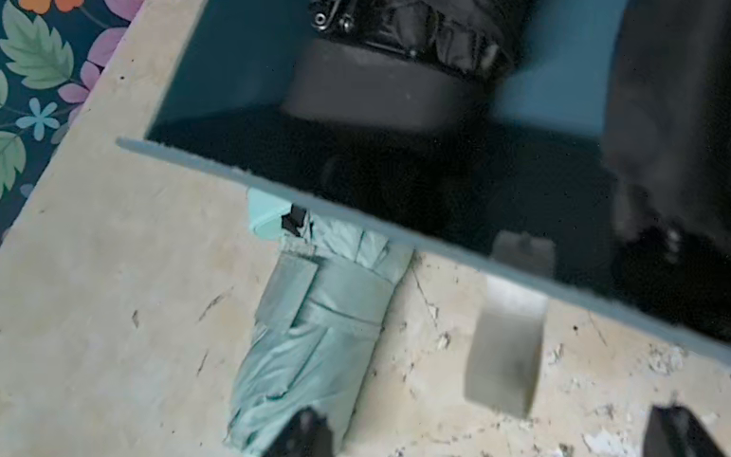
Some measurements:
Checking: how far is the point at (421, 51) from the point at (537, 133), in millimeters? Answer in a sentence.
Measured in 3D, the distance from the point at (421, 51) to the point at (537, 133) is 34 mm.
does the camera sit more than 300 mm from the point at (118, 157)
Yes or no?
yes
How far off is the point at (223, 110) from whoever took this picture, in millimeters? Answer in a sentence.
From where the picture was taken, the point at (223, 110) is about 171 mm away.
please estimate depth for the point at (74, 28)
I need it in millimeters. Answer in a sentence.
The point at (74, 28) is at a depth of 616 mm.
